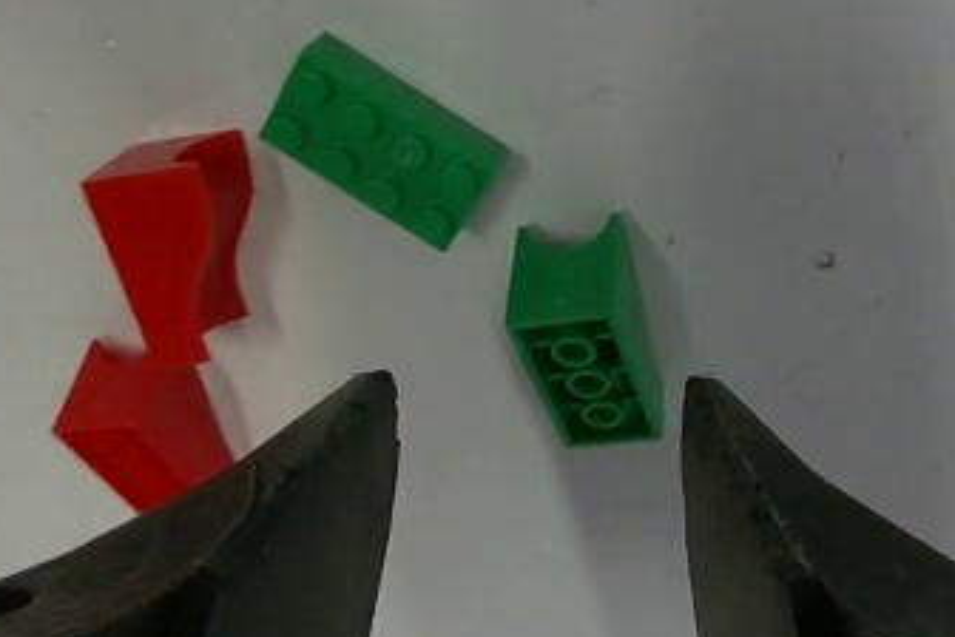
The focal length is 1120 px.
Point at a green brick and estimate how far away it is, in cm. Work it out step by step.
Pixel: (345, 118)
Opposite edges: (287, 80), (479, 201)
Size in pixels = √((479 − 287)² + (201 − 80)²) = 227 px
True size ≈ 3.1 cm
Distance from the camera = focal length × true size ÷ size in pixels = 1120 × 3.1 ÷ 227 = 15.3 cm
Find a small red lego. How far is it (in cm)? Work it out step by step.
Pixel: (169, 203)
Opposite edges: (156, 144), (217, 324)
Size in pixels = √((217 − 156)² + (324 − 144)²) = 190 px
True size ≈ 3.0 cm
Distance from the camera = focal length × true size ÷ size in pixels = 1120 × 3.0 ÷ 190 = 17.7 cm
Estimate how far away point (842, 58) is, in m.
0.149
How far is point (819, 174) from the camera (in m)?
0.157
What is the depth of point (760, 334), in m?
0.169
